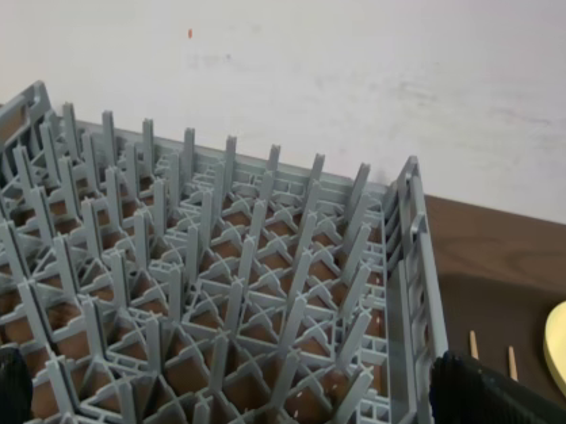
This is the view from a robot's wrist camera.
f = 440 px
In this picture, how far from the camera is the square grey plastic dish rack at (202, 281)?
Answer:
roughly 453 mm
In the left-right direction, how far is the square grey plastic dish rack from the fingers?
Answer:
left: 24 mm
